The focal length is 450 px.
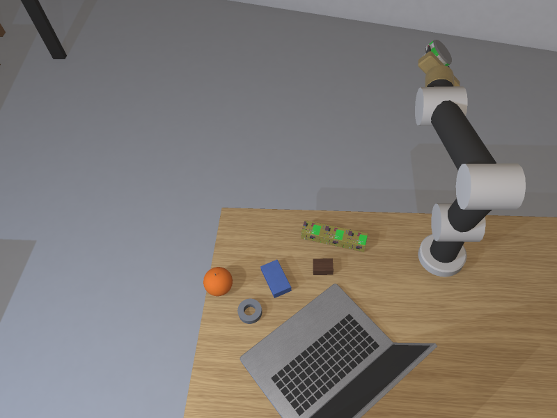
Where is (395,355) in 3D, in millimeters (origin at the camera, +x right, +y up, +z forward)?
(272, -340, 1050)

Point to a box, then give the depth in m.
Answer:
(334,235), 1.314 m

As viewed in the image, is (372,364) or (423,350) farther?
(372,364)

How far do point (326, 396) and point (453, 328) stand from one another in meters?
0.38

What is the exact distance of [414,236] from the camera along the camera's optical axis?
4.392ft

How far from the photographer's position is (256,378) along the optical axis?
1.12 metres

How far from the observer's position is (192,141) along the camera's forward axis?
253.6 centimetres

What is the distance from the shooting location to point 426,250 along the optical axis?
127.0 cm

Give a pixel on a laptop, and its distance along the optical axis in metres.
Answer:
(330, 360), 1.132 metres

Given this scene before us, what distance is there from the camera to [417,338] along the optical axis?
3.817 ft

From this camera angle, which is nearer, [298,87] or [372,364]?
[372,364]

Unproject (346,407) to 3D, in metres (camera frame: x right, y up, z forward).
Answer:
(0.144, -0.422, 0.959)

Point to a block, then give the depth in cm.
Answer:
[276,279], 125.7 cm

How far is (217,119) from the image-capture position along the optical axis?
8.610 ft

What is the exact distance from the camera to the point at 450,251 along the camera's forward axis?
3.908ft

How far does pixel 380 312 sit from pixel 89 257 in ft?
4.88

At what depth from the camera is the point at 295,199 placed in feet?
7.41

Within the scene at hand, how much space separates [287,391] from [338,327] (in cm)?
20.7

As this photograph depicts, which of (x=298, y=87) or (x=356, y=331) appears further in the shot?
(x=298, y=87)

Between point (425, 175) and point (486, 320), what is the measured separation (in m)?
1.23
